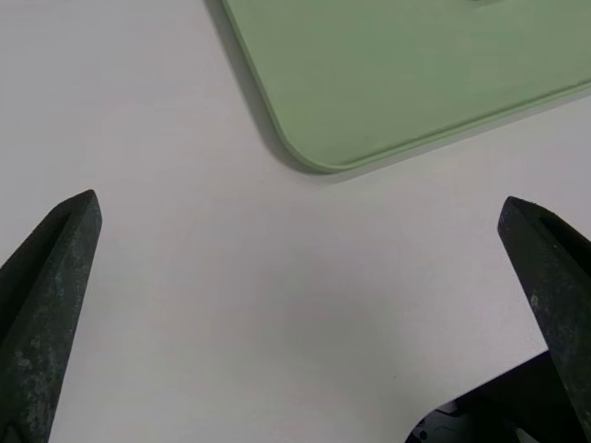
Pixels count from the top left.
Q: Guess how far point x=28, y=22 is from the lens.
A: I'd say 0.29 m.
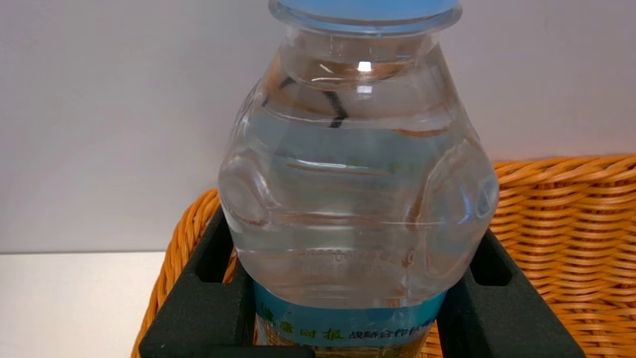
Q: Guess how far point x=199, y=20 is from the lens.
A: I'd say 0.14 m.
